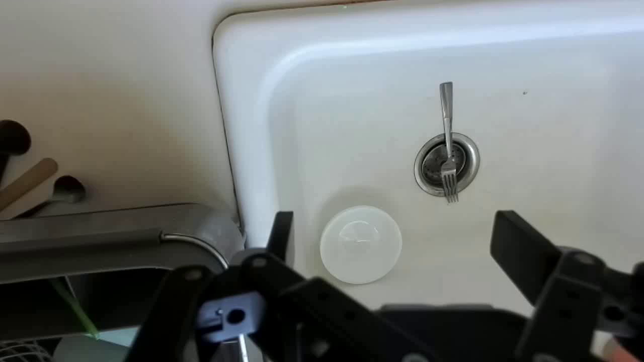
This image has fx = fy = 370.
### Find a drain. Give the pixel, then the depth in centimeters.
x=473, y=170, 63.8 cm

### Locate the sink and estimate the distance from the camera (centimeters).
x=246, y=125, 36.4 cm

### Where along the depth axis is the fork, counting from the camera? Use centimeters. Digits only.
61.3

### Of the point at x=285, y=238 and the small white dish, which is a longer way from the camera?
small white dish

